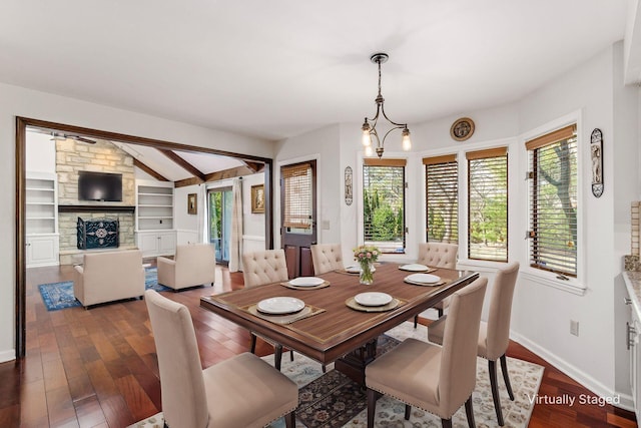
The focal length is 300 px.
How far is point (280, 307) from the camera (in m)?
1.801
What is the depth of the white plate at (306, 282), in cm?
240.6
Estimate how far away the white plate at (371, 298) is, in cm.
190.6
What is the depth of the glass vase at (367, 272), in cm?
240.6
